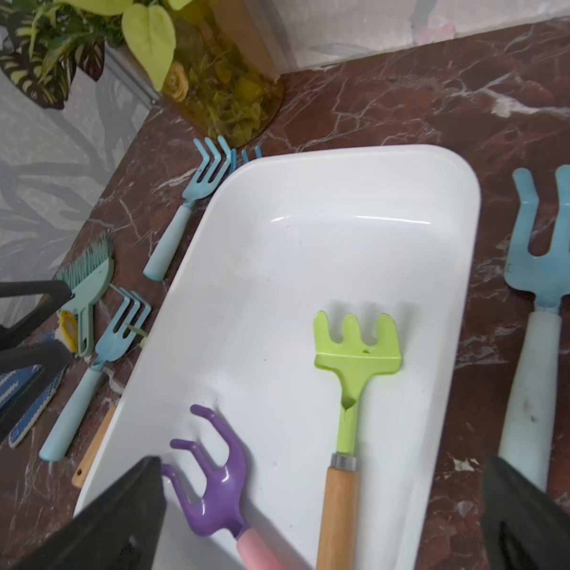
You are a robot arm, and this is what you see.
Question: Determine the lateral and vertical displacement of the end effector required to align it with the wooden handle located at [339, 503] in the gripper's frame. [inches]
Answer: 0.5 in to the right, 5.1 in down

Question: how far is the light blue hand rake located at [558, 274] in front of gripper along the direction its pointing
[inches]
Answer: 5.5 in

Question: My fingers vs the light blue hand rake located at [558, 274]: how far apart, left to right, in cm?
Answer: 16.5 cm to the right

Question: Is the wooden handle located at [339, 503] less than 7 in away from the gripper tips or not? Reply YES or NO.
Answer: YES

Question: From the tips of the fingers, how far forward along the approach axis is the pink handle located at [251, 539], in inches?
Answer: 2.7 in

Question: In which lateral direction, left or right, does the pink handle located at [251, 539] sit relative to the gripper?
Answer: left

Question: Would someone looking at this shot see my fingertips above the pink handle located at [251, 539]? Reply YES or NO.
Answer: YES

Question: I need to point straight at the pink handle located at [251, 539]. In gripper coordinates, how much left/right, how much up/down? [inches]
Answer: 2.0 in to the left, 6.7 in down

